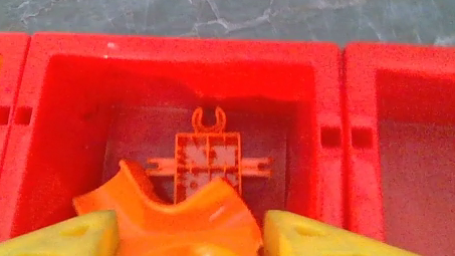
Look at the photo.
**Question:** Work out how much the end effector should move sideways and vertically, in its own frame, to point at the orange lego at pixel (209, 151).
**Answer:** 8 millimeters to the right, 39 millimeters down.

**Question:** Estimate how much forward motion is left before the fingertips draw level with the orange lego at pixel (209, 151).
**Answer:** 86 millimeters.

